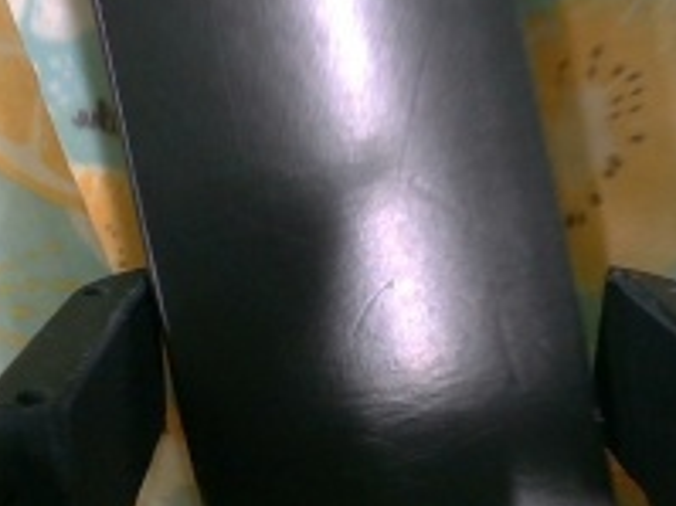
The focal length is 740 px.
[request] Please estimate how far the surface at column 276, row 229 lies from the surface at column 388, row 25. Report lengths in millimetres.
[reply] 24mm
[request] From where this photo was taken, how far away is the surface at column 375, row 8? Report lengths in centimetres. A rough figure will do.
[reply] 8cm
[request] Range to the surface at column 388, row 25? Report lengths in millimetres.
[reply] 77mm
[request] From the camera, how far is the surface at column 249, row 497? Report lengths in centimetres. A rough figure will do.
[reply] 8cm
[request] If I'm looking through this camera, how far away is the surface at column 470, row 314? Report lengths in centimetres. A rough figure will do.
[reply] 9cm
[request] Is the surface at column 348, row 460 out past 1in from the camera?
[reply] Yes
